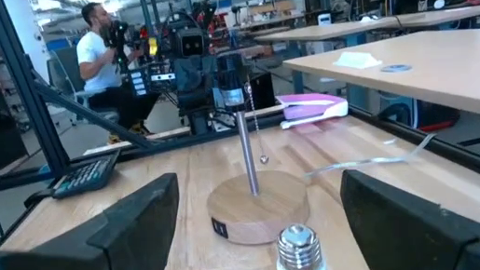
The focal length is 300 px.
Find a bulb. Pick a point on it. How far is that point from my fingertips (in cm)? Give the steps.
Where the fingertips would meet: pixel (257, 188), depth ≈ 10.9 cm
Bulb: pixel (303, 258), depth ≈ 19.0 cm
Forward = object depth − fingertip depth = 19.0 − 10.9 = 8.1 cm
Right of the fingertips ≈ 3.7 cm
Down from the fingertips ≈ 5.9 cm
Distance = √(forward² + right² + down²) = √(8.1² + 3.7² + 5.9²) = 10.7 cm
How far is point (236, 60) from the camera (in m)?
0.388
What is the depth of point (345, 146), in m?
0.587
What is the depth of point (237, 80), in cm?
38.5
